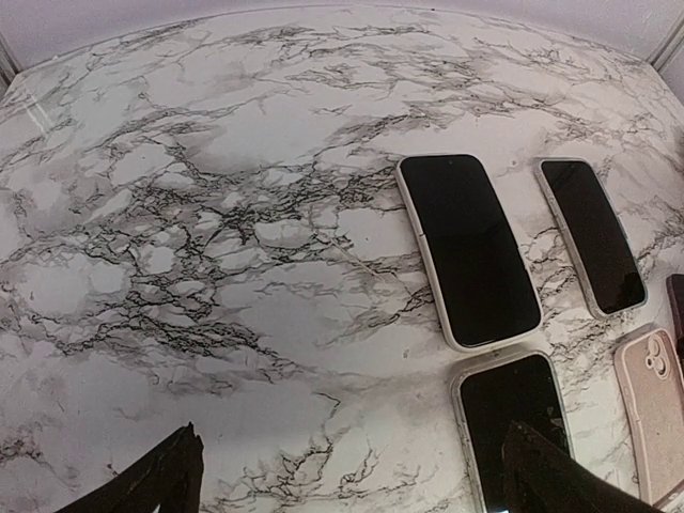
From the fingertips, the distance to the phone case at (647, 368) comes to two hundred eighty-seven millimetres.
